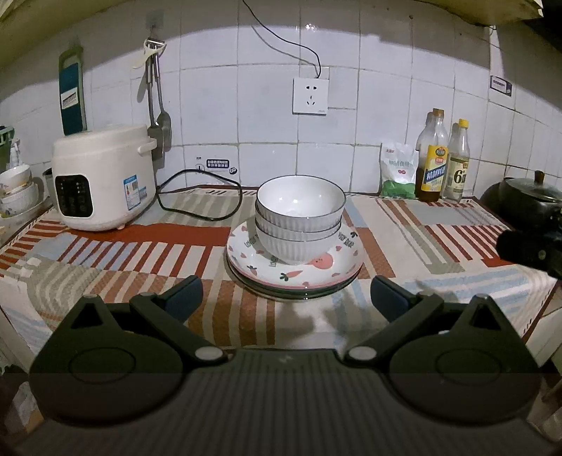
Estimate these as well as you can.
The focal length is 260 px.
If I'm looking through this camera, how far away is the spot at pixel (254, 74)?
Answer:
approximately 57.6 centimetres
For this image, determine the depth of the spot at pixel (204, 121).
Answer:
approximately 62.6 centimetres
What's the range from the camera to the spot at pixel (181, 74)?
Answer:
approximately 56.6 centimetres
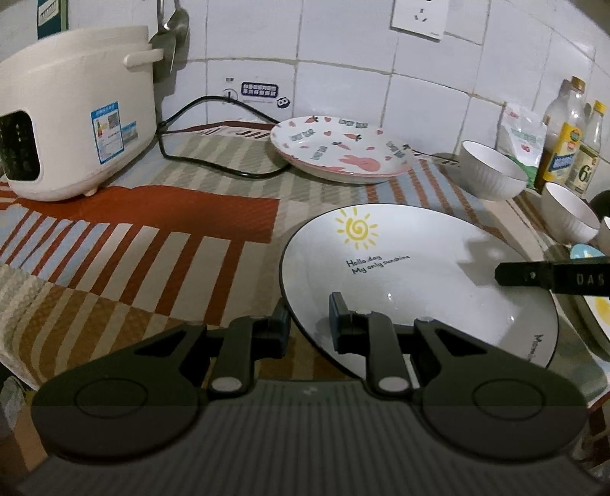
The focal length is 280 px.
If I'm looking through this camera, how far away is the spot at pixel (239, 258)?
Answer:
approximately 23.8 centimetres
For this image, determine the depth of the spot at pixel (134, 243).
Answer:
approximately 23.2 centimetres
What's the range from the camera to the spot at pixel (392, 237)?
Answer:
approximately 23.7 centimetres
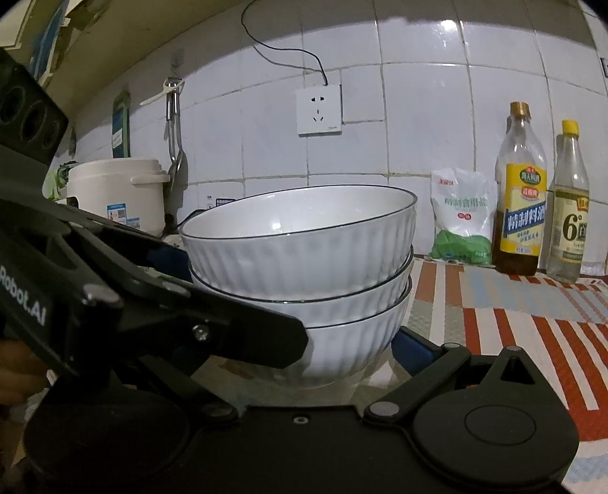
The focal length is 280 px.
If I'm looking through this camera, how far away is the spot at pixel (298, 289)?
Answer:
approximately 8.9 centimetres
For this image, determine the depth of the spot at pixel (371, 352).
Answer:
approximately 10.9 centimetres
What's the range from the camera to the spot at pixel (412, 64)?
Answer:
approximately 36.4 centimetres
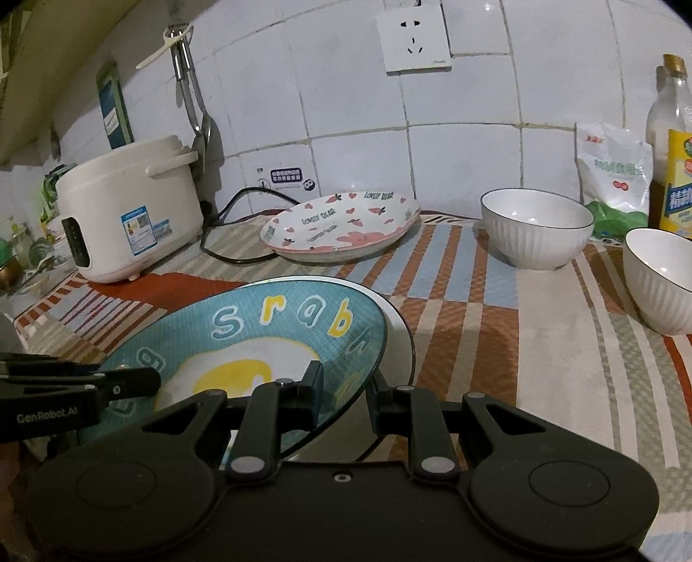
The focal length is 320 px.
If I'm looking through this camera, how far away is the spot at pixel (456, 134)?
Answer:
approximately 35.9 centimetres
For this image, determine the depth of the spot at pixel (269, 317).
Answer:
approximately 22.5 centimetres
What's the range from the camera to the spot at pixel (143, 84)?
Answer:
approximately 49.1 centimetres
